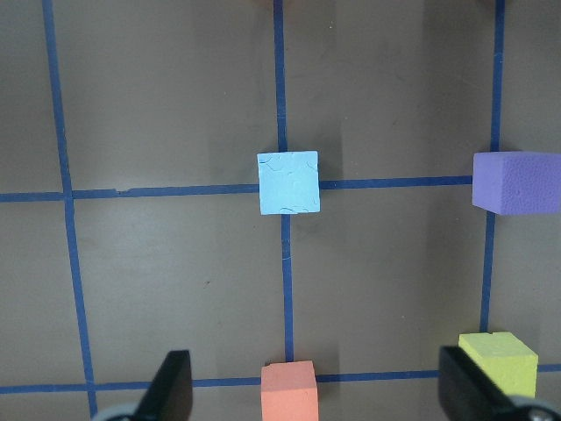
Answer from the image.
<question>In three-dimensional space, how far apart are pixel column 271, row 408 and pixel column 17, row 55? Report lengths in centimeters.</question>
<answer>Approximately 46.6 cm</answer>
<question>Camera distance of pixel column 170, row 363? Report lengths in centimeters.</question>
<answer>Approximately 13.4 cm</answer>
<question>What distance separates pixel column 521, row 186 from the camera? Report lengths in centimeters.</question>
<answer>Approximately 40.3 cm</answer>
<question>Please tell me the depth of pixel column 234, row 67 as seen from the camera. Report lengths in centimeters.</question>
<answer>Approximately 43.9 cm</answer>
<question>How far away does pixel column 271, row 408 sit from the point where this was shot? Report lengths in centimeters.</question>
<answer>Approximately 44.1 cm</answer>
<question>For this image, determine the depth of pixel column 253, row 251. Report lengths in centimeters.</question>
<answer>Approximately 47.4 cm</answer>
